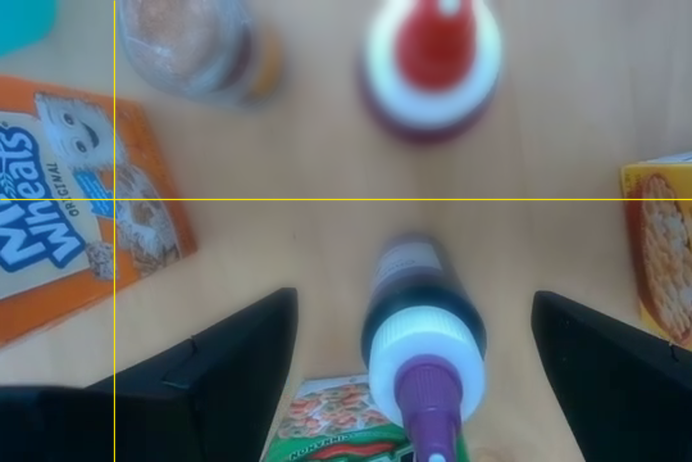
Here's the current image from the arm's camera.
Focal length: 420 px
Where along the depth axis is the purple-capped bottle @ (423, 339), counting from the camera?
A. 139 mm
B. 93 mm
B
